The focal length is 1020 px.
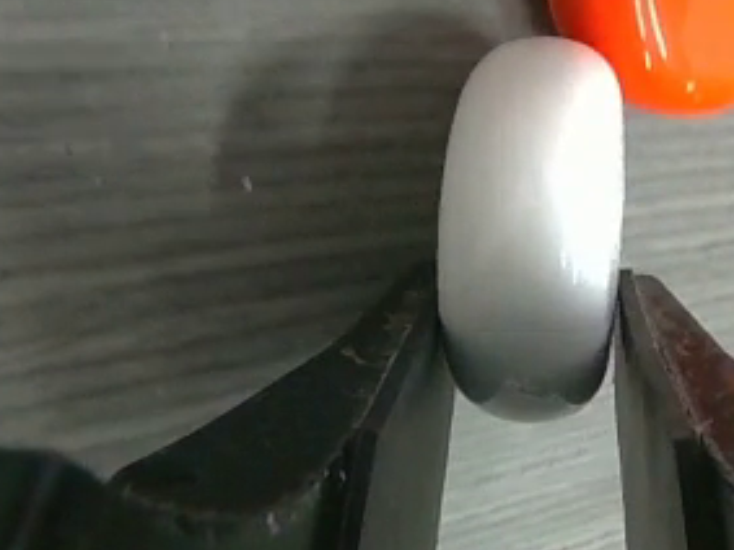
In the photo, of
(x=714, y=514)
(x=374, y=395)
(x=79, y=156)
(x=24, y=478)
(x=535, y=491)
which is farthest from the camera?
(x=535, y=491)

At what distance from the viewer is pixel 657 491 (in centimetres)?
8.7

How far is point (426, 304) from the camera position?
0.416 ft

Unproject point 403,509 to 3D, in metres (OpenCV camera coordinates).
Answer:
(0.004, 0.021, 0.095)

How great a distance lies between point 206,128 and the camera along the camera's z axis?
0.132 meters

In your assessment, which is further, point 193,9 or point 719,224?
point 719,224

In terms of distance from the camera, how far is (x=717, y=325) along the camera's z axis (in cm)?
18.3

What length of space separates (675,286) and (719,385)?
83 mm

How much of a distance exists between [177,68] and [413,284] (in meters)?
0.040

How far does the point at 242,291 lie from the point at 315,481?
0.068 m

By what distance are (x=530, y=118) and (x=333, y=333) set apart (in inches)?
1.92

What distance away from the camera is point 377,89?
0.462 feet

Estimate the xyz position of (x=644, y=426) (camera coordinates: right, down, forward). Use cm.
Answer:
(2.7, 1.5, 9.6)

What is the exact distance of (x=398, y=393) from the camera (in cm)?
9.7

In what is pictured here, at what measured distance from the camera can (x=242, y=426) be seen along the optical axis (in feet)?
0.299

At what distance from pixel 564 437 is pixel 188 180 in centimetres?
7.9

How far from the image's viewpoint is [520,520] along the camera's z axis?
174 millimetres

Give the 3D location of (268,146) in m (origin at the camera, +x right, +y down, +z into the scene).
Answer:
(-0.013, -0.017, 0.136)

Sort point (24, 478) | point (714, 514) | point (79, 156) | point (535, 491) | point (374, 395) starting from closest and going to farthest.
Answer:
point (24, 478), point (714, 514), point (374, 395), point (79, 156), point (535, 491)

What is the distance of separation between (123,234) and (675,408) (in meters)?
0.073

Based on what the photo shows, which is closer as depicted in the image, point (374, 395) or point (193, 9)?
point (374, 395)

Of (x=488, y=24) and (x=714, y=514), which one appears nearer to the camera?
(x=714, y=514)

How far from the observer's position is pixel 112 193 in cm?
13.0
